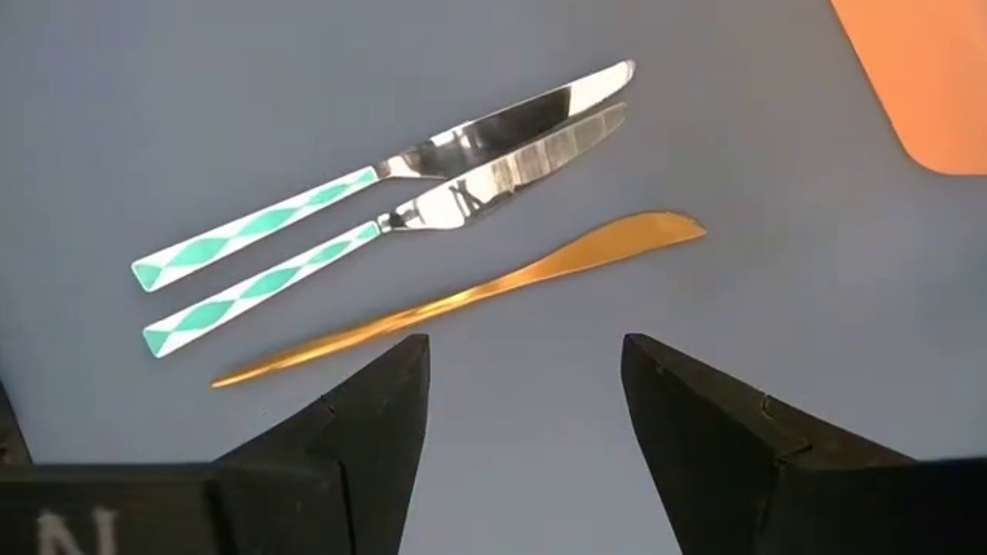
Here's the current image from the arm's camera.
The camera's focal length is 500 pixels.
is the gold knife near <645, 232> more right than the gripper fingers
Answer yes or no. Answer: yes
Does the hand's line of travel pass the silver knife near <457, 201> at a distance of 50 mm or less? Answer yes or no. Answer: yes
How much distance separates the camera from the gold knife near <645, 232>? A rough figure will do. Answer: 196 mm
what's the forward distance to the silver knife near <457, 201> from the fingertips along the approach axis
A rough figure will do. Answer: 110 mm
